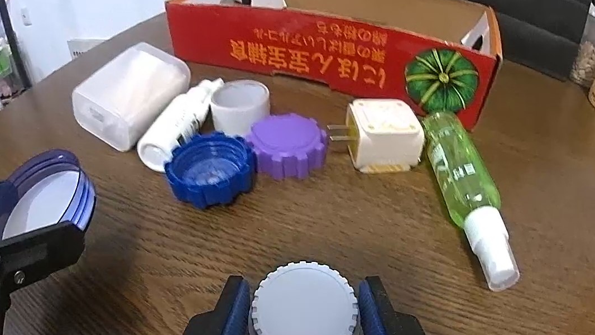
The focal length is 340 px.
Input: Viewing this image upside down (turned, not mirrored), which side of the purple lid is the white cap @ 484,225 on, left or right?
Output: left
Input: Cutting a strip off one side of this photo to lose the purple lid but keep the white cap @ 484,225, which side should I cut, left or right?
Output: left
